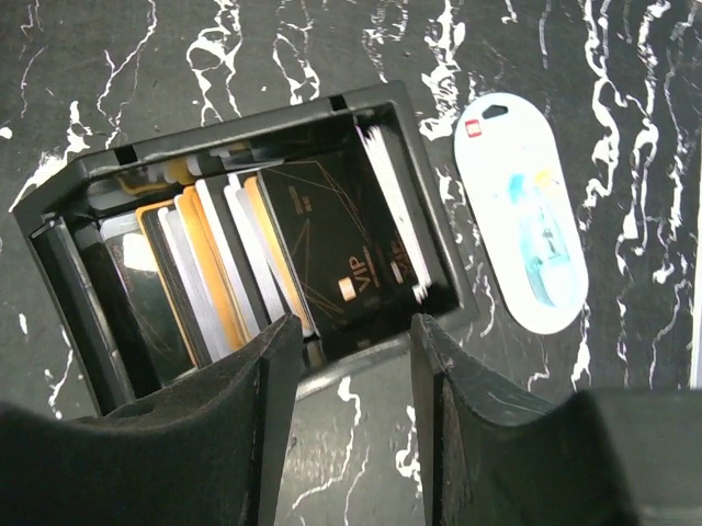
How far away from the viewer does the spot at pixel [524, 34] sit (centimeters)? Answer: Approximately 33.0 centimeters.
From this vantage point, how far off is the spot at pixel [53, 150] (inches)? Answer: The camera is 9.9 inches from the spot at pixel [53, 150].
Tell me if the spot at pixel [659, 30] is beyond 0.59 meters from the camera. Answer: No.
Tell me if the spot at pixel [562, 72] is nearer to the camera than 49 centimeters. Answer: Yes.
